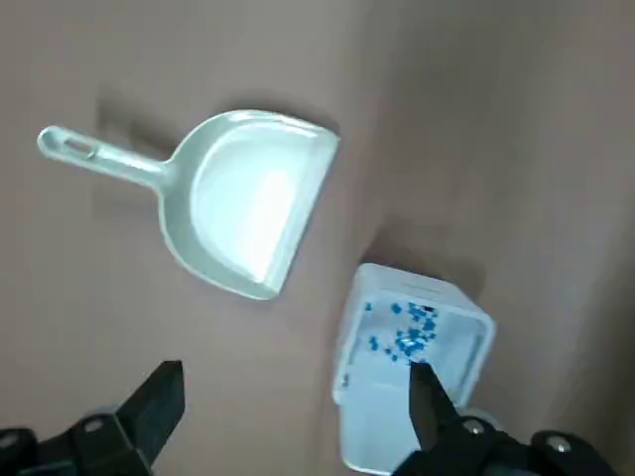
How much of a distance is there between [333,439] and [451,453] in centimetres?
55.9

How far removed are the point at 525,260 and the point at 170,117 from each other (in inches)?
19.56

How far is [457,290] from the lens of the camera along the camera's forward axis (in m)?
0.48

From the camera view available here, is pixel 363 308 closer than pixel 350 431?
No

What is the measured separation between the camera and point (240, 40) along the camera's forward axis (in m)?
0.45

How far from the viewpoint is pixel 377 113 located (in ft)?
1.54

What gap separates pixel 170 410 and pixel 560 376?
59.9cm

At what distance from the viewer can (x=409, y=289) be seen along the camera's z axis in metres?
0.43

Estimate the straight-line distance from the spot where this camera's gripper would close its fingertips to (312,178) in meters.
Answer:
0.36

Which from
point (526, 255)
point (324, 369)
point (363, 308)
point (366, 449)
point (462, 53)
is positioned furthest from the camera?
point (324, 369)

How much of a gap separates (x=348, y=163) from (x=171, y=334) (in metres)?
0.34

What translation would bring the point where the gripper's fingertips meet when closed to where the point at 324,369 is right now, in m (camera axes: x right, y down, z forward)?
(0.016, 0.131, 0.400)

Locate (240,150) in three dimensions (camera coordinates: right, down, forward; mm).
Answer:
(-99, -117, 484)

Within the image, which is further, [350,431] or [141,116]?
[141,116]

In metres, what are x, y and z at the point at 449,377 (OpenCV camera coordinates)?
(0.159, 0.163, 0.467)

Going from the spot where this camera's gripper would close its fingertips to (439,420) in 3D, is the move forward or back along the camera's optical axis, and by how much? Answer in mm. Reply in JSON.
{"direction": "back", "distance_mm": 52}

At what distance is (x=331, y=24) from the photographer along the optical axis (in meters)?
0.45

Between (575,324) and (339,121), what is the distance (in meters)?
0.43

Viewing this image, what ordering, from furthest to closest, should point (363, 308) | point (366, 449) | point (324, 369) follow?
1. point (324, 369)
2. point (363, 308)
3. point (366, 449)

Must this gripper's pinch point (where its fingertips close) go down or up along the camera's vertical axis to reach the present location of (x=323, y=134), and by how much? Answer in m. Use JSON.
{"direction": "up", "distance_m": 0.185}

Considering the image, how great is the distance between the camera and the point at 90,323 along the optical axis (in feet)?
1.79

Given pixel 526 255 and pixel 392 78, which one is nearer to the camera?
pixel 392 78

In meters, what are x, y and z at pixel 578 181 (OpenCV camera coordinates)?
(0.332, -0.079, 0.487)

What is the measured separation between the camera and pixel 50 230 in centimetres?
51.3

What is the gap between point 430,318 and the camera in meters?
0.53

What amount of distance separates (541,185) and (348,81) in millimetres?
278

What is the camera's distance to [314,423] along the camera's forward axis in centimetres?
57.7
